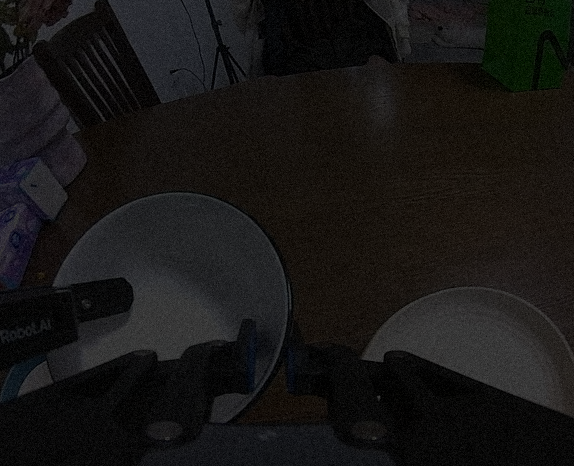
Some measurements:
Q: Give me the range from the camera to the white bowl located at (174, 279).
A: Approximately 16.8 centimetres
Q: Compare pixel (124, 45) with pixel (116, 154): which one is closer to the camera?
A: Pixel (116, 154)
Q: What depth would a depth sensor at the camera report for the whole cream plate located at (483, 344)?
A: Approximately 25.9 centimetres
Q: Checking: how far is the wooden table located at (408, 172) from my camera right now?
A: Approximately 42.3 centimetres
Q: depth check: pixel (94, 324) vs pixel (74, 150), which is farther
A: Pixel (74, 150)
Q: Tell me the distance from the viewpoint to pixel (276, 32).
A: Approximately 113.9 centimetres
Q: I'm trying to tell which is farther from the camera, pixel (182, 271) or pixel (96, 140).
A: Pixel (96, 140)
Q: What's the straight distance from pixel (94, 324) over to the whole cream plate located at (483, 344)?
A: Approximately 29.4 centimetres
